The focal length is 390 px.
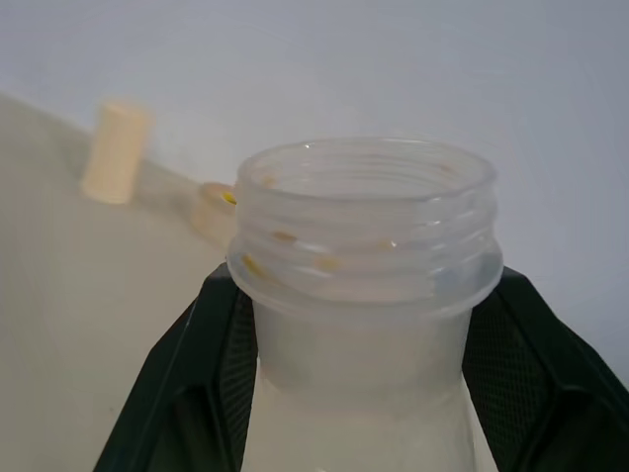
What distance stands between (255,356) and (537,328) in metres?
0.051

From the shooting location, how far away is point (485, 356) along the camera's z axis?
0.072 metres

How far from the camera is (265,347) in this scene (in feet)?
0.248

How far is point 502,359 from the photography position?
0.222ft

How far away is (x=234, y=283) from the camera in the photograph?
0.072 meters

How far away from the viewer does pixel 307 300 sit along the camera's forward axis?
0.068m

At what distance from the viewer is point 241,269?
0.074m

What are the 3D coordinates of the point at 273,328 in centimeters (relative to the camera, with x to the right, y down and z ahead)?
(-0.7, 1.7, 7.1)

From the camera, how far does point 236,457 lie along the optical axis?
6.9cm

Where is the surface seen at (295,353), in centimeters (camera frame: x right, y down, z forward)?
(-0.4, 2.2, 7.2)

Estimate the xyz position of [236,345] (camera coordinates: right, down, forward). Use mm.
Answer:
(-13, 18, 66)

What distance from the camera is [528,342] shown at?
2.49 inches

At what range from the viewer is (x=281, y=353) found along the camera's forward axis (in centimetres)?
7.4
